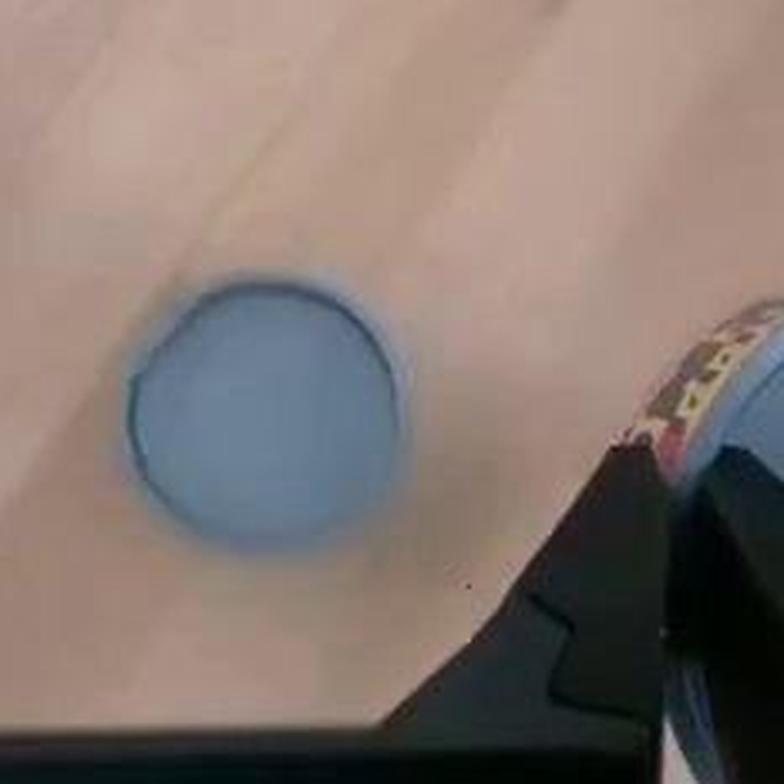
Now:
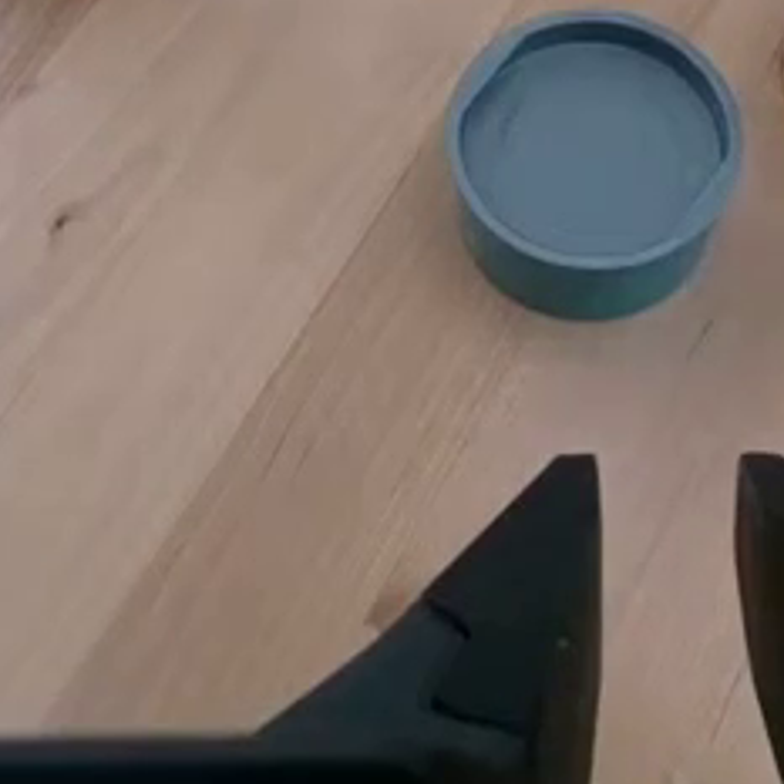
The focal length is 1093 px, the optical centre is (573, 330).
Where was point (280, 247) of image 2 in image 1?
out of view
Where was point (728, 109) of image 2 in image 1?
[399, 379]
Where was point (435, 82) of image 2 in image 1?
[135, 280]
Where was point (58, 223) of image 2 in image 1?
out of view
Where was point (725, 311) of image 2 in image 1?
[402, 540]
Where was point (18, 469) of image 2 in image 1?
out of view
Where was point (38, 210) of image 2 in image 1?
out of view
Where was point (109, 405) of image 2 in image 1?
out of view
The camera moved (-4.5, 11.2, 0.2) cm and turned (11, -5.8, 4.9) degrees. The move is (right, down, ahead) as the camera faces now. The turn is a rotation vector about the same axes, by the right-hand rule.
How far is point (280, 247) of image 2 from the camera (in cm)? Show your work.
In image 1: out of view, so can't triangulate
Estimated depth: about 26.1 cm
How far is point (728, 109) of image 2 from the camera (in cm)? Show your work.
In image 1: (399, 379)
Lens distortion: small
With the camera's turn undone = (399, 379) rotated by (-11, 5.8, -4.9) degrees = (522, 602)
Disparity in y = 602 - 109 = 493 px
Pixels from centre = 602 - 330 = 272 px
Depth = (focal length * move down - pixels from centre * move ahead) / disparity = (1093 * 11.2 - 272 * 0.2) / 493 = (12241.6 - 54.4) / 493 = 12187.2 / 493 = 24.7 cm
